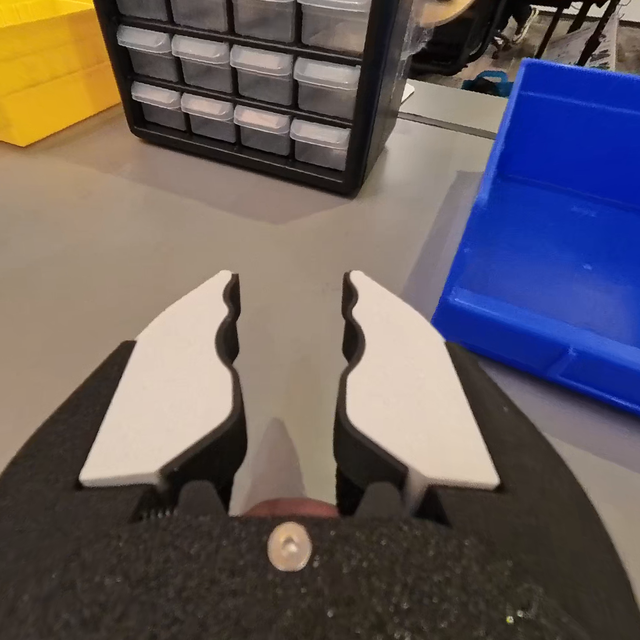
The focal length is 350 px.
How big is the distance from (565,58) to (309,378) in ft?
8.072

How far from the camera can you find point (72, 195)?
0.992ft

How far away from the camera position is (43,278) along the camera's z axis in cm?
23.6

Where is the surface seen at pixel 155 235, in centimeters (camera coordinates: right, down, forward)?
(-13.7, -7.0, 27.8)

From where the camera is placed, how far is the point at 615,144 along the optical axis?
34.3 centimetres

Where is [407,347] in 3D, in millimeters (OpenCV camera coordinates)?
(22, 7, 93)

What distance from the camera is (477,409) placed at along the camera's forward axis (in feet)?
0.256

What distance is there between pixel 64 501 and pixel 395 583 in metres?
0.052

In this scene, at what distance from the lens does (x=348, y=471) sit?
0.257 feet

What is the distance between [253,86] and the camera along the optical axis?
303mm

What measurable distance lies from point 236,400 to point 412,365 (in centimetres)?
4.2

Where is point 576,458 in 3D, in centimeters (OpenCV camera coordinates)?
(13.1, 7.1, 19.9)

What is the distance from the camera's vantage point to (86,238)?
267 millimetres

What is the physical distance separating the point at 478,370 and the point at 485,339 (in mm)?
126

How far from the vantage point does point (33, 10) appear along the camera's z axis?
45.2 cm

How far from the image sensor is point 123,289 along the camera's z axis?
238 millimetres
